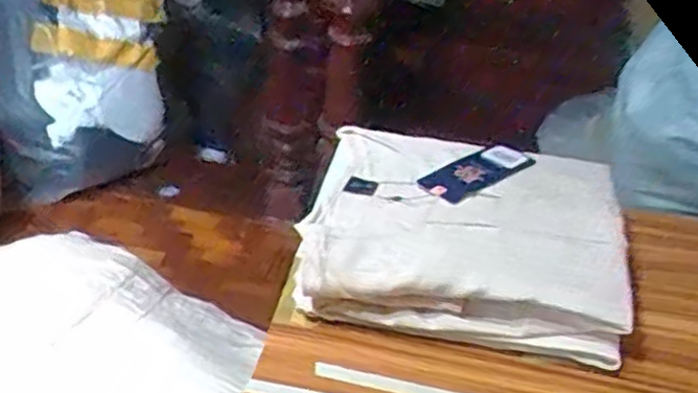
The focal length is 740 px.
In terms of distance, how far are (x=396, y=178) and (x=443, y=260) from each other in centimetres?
11.3

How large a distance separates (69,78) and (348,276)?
1.423 metres

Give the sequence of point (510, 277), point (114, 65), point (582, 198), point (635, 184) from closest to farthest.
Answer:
point (510, 277)
point (582, 198)
point (635, 184)
point (114, 65)

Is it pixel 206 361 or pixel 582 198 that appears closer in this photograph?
pixel 582 198

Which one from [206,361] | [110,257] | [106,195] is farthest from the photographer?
[106,195]

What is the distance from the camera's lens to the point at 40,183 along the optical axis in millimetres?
1909

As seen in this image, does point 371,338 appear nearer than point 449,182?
Yes

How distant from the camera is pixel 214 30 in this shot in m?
1.992

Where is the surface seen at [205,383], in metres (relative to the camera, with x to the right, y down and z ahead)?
(-0.151, 0.196, 0.779)

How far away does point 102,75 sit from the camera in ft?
5.816

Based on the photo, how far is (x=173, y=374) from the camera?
2.531 feet

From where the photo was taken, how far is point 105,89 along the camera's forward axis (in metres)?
1.770

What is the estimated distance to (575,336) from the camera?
21.58 inches

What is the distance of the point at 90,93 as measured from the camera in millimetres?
1768

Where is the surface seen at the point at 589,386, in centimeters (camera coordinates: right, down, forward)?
(17.7, 13.9, 54.4)

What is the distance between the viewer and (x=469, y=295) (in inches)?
21.38

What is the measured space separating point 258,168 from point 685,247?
1498 millimetres

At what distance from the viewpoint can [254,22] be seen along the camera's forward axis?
1839 millimetres

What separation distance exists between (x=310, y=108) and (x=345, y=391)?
1283mm

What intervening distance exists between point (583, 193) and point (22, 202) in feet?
5.220

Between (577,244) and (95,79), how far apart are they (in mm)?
1456

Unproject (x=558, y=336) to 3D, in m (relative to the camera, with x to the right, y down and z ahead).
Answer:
(0.156, 0.104, 0.551)

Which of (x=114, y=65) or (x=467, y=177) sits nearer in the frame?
(x=467, y=177)
